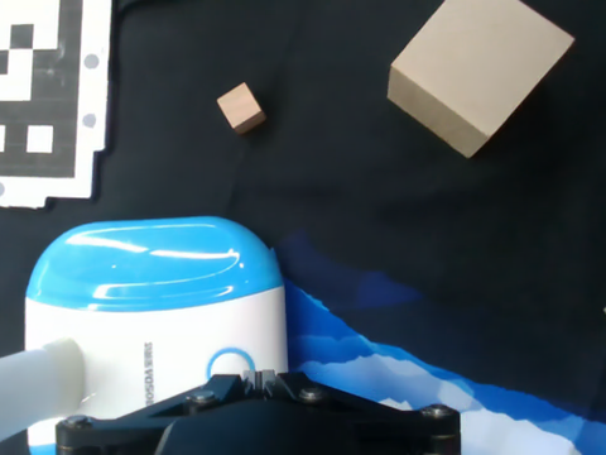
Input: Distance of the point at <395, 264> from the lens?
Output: Looks like 33.5 centimetres.
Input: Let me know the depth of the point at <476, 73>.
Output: The camera is 27.7 centimetres from the point at <476, 73>.
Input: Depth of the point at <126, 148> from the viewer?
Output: Looks like 35.7 centimetres.
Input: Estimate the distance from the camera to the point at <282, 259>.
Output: I'd estimate 34.3 centimetres.
